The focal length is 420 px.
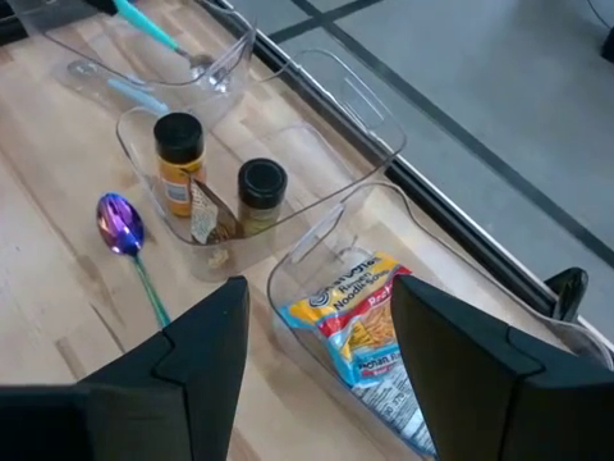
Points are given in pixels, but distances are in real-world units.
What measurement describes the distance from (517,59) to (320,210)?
2.21 m

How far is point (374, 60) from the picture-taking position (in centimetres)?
202.9

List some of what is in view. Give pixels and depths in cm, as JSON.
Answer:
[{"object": "noodle packet", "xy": [362, 322], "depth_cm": 36.4}, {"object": "purple-bowled spoon", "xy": [122, 222], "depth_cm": 41.4}]

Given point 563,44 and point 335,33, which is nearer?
point 335,33

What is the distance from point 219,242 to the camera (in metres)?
0.38

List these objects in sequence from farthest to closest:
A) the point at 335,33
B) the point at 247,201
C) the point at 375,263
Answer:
the point at 335,33
the point at 375,263
the point at 247,201

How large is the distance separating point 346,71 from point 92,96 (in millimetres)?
1592

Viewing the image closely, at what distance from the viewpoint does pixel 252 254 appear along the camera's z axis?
1.393ft

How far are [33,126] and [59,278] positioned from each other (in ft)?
0.69

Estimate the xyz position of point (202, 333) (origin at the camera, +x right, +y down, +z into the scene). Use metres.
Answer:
(-0.019, 0.018, 0.074)

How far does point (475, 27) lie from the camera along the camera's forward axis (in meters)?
2.30

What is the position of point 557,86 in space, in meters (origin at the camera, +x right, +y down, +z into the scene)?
(1.263, -0.728, 2.142)

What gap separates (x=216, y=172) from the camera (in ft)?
1.62

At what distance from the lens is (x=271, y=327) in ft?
1.35

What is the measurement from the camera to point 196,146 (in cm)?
37.2

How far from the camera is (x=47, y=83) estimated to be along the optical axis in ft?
1.71

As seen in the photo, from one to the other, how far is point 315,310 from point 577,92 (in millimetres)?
2352

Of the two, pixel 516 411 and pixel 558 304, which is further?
pixel 558 304
